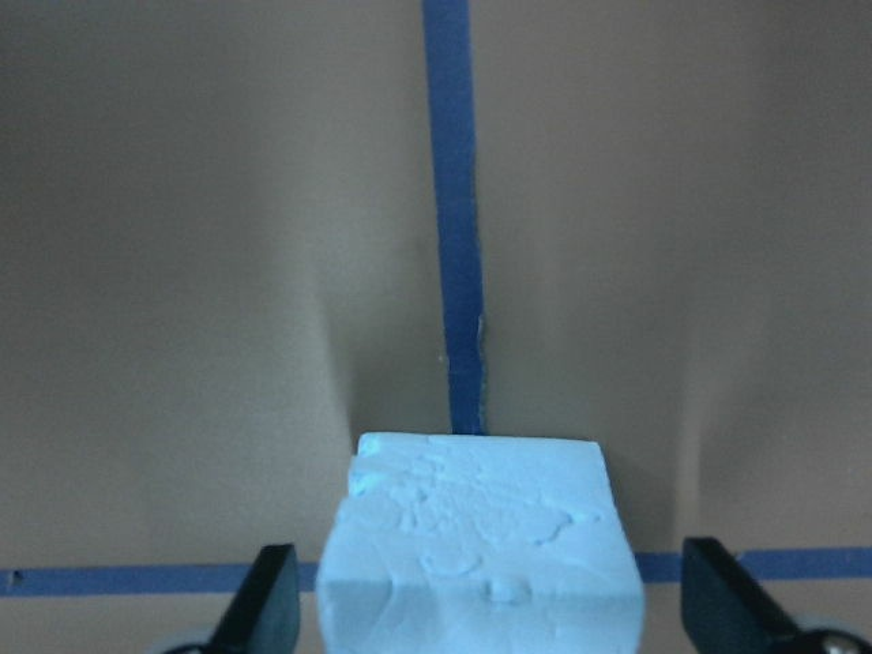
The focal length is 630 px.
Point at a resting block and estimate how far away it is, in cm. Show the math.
Pixel: (473, 544)
Edges: (327, 543), (626, 543)
Apparent size = 626 − 327 = 299 px
True size ≈ 5.8 cm
Depth = focal length × true size ÷ apparent size = 630 × 5.8 ÷ 299 = 12.2 cm
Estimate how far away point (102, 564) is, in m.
0.187
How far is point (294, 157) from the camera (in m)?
0.150
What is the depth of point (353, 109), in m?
0.146
